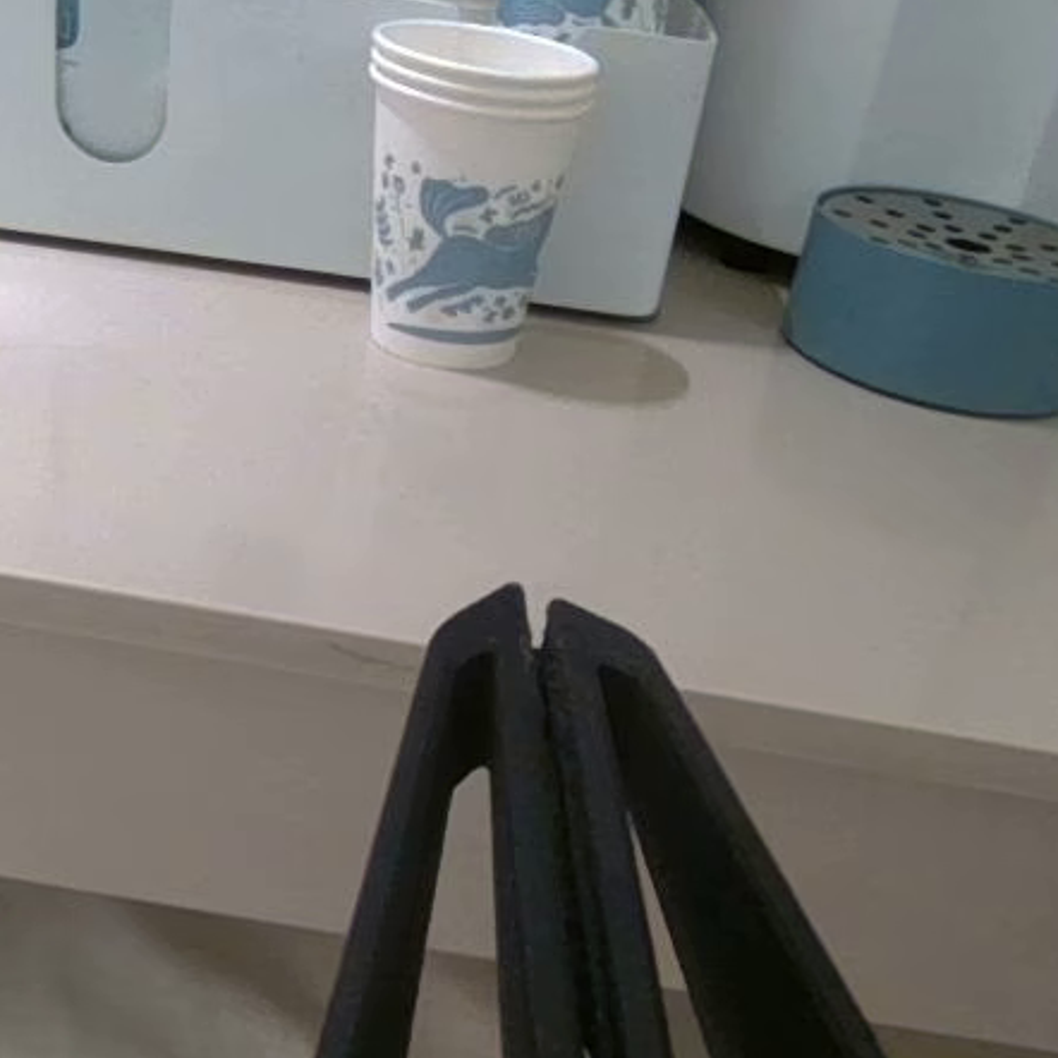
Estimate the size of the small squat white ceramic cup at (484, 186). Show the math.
Physical size ≈ 10.9 cm
Endpoints: (484, 27), (484, 367)
Apparent size = 367 − 27 = 340 px
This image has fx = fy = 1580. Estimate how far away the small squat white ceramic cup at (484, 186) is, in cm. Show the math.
Depth = focal length × physical size ÷ apparent size = 1580 × 10.9 ÷ 340 = 50.7 cm
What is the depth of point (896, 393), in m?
0.573
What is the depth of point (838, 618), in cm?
42.5
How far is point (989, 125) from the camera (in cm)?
62.1
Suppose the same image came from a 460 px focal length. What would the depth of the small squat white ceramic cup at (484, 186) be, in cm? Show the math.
Depth = focal length × physical size ÷ apparent size = 460 × 10.9 ÷ 340 = 14.7 cm
